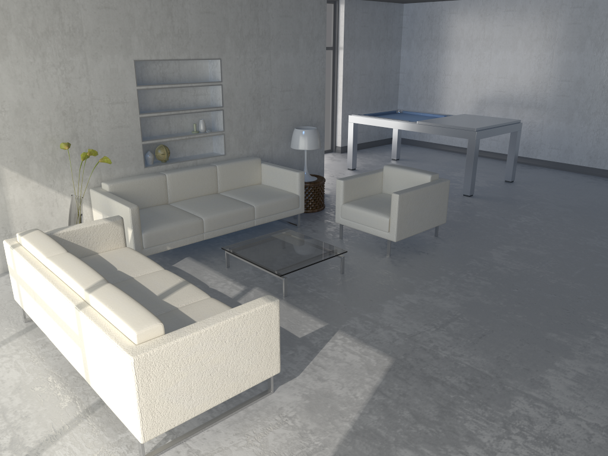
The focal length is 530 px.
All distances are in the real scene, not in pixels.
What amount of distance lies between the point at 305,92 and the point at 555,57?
13.5 ft

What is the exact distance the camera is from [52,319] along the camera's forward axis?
116 inches

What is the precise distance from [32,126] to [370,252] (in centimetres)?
306

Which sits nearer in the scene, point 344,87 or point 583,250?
point 583,250

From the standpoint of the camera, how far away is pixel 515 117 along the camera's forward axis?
331 inches

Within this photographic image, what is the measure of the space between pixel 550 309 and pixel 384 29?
6.79m

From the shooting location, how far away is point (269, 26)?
562 cm

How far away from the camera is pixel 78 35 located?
435 cm

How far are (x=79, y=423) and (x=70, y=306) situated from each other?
1.96ft

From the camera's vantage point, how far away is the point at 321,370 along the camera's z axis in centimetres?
310

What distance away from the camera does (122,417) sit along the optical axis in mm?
2409

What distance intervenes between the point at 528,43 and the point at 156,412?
7.86 metres

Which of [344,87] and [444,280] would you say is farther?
[344,87]

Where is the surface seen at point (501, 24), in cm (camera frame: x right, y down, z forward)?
(309, -319, 823)

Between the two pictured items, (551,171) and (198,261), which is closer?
(198,261)

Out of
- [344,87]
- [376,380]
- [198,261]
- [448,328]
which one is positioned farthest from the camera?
[344,87]

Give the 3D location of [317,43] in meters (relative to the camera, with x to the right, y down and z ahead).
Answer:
(0.16, -2.15, 6.12)

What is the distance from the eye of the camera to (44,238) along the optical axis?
330 centimetres

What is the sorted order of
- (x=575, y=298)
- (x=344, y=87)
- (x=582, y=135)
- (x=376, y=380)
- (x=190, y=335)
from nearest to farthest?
1. (x=190, y=335)
2. (x=376, y=380)
3. (x=575, y=298)
4. (x=582, y=135)
5. (x=344, y=87)

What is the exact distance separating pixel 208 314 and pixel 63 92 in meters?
2.61

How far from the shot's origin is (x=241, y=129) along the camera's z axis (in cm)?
570

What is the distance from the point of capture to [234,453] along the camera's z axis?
247cm

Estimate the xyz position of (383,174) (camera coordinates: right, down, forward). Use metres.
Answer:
(0.81, -0.55, 5.35)
